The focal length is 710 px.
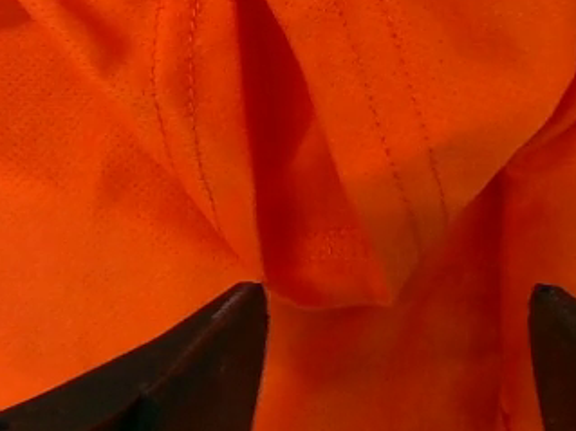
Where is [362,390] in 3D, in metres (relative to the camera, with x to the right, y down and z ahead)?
(0.019, 0.044, 0.178)

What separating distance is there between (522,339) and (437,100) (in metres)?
0.069

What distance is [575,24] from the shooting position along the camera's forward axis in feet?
0.431

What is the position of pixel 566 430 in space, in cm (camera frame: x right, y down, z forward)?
(4.4, 3.4, 10.8)

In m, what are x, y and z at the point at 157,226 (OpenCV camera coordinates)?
(-0.030, 0.002, 0.176)

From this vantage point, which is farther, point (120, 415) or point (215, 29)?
point (215, 29)

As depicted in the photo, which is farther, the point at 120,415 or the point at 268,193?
the point at 268,193

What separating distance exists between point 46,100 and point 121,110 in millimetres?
29

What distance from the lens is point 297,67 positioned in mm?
153

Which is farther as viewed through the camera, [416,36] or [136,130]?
[136,130]

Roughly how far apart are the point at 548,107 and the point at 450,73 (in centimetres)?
2.1

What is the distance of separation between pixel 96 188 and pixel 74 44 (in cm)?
3.9

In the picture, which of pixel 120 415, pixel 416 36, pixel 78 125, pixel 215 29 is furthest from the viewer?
pixel 78 125

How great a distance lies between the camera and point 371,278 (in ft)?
0.499

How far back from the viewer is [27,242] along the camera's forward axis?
0.178m

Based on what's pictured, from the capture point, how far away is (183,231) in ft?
0.577

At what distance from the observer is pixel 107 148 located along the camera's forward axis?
0.568ft

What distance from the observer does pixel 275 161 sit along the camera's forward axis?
0.513ft

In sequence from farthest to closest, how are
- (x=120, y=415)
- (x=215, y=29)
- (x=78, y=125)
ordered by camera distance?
(x=78, y=125)
(x=215, y=29)
(x=120, y=415)

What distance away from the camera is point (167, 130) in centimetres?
15.3

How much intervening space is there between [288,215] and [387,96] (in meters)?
0.039

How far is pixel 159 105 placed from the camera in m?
0.151

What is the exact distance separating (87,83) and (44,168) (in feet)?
0.074
